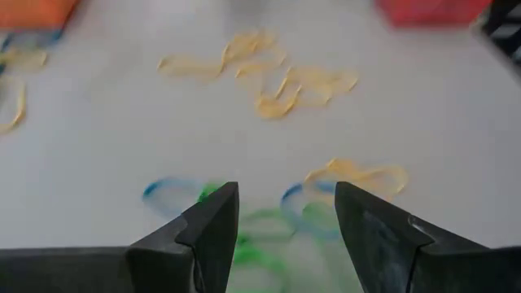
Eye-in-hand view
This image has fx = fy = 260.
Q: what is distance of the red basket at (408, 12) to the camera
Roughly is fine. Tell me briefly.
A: I'd estimate 0.37m.
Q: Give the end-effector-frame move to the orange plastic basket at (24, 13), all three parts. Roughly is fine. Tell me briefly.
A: Go 0.31m to the left, 0.10m up and 0.27m forward.
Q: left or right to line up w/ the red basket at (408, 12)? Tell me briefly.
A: It's right for the red basket at (408, 12).
